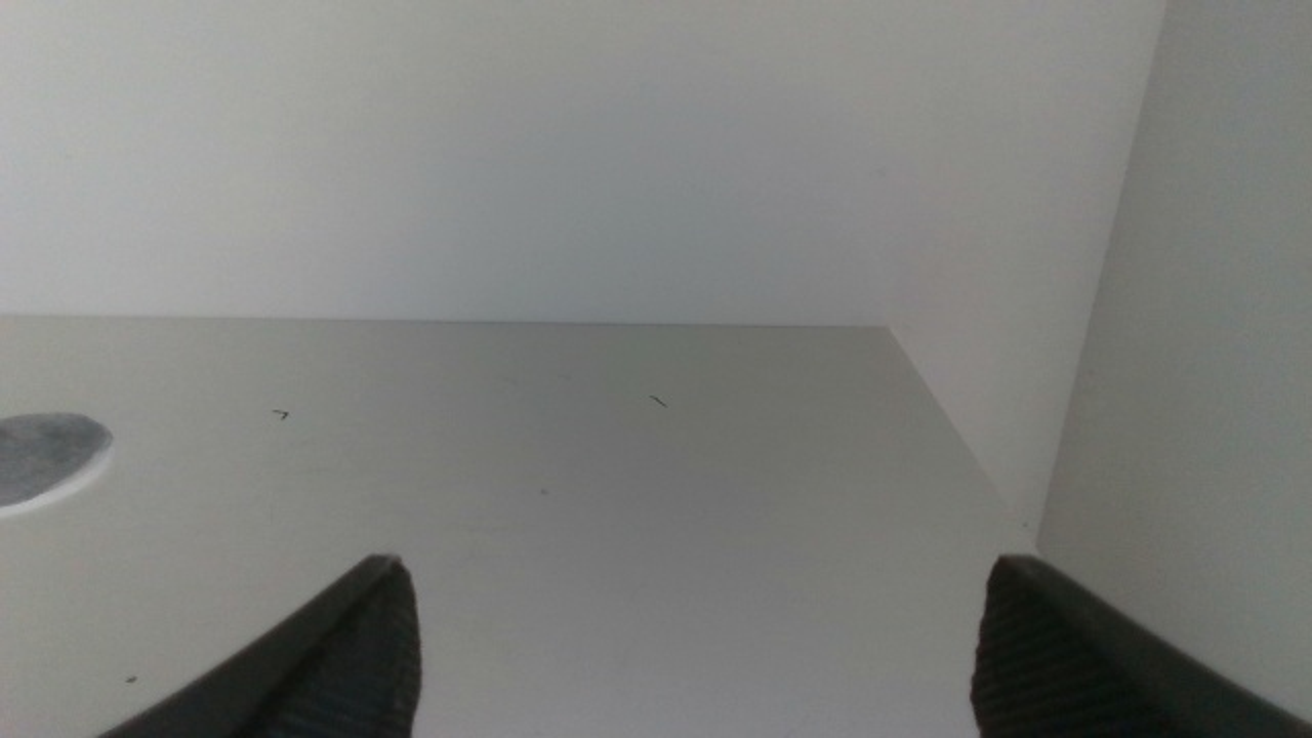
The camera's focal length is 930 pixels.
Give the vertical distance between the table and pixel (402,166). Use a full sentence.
Relative to the table, the height of pixel (402,166) is 0.106 m.
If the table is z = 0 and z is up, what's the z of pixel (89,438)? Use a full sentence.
Measured up from the table, pixel (89,438) is at 0.000 m.
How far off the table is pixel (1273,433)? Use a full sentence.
Pixel (1273,433) is 0.025 m above the table.
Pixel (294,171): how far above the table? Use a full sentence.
Relative to the table, the height of pixel (294,171) is 0.100 m.
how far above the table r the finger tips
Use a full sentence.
The tool tip's height over the table is 0.181 m.
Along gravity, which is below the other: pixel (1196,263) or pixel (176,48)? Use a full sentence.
Of pixel (1196,263) and pixel (176,48), pixel (1196,263) is lower.
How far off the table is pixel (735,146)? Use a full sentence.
Measured up from the table, pixel (735,146) is at 0.128 m.
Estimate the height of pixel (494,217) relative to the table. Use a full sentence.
Measured up from the table, pixel (494,217) is at 0.073 m.
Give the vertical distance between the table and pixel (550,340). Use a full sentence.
Relative to the table, the height of pixel (550,340) is 0.000 m.
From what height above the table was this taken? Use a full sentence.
The camera is 0.260 m above the table.
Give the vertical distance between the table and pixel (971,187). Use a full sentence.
Pixel (971,187) is 0.105 m above the table.
